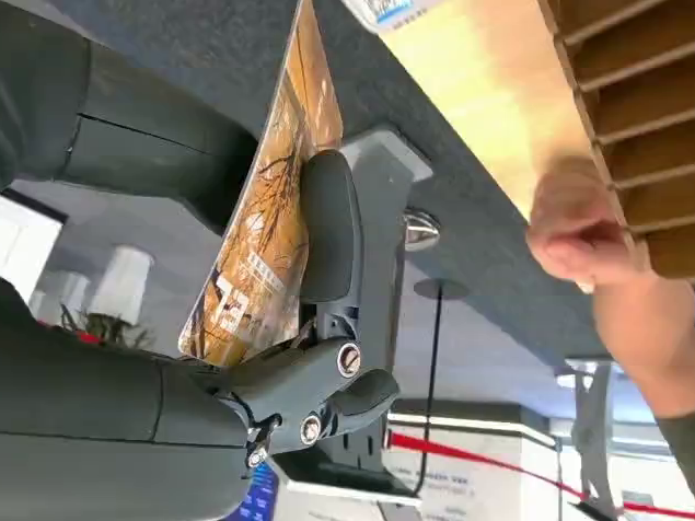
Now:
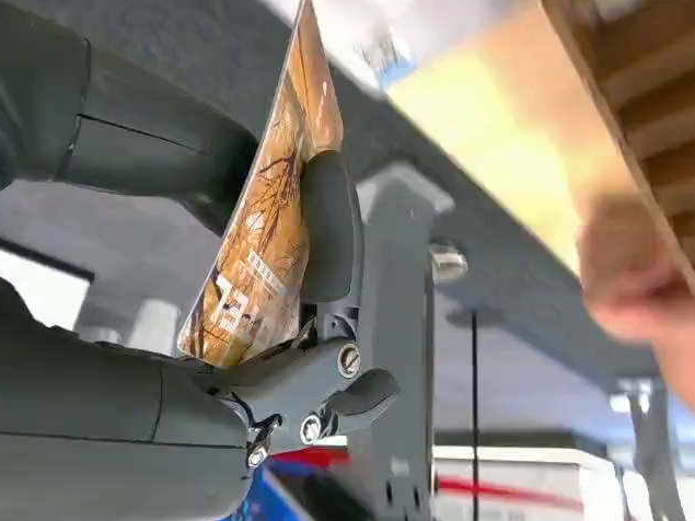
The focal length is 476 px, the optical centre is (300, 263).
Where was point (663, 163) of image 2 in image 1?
[608, 110]
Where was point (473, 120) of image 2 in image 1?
[457, 73]
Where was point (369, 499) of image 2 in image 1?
[328, 445]
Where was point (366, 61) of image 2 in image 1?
[368, 2]
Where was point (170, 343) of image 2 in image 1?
[140, 291]
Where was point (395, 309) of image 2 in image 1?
[366, 270]
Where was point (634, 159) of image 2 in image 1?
[585, 104]
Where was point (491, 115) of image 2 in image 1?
[474, 69]
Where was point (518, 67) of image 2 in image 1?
[502, 24]
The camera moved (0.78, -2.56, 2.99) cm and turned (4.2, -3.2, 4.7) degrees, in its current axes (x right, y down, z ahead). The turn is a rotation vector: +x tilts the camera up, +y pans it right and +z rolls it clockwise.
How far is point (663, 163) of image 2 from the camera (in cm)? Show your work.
In image 1: (608, 110)
Lens distortion: small
With the camera's turn undone = (608, 110) rotated by (-4.2, 3.2, -4.7) degrees = (627, 117)
Shift in y = 117 − 163 = -46 px
Pixels from centre = 117 − 263 = -146 px
Depth = (focal length × move down − pixels from centre × move ahead) / shift = (476 × (-2.56) − (-146) × 2.99) / (-46) = (-1218.56 − (-436.54)) / (-46) = -782.02 / (-46) = 17.0 cm
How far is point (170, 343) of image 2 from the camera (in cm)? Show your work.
In image 1: (140, 291)
Lens distortion: small
With the camera's turn undone = (140, 291) rotated by (-4.2, 3.2, -4.7) degrees = (172, 337)
Shift in y = 337 − 343 = -6 px, too small to triangulate
Estimated depth ≈ 276.9 cm
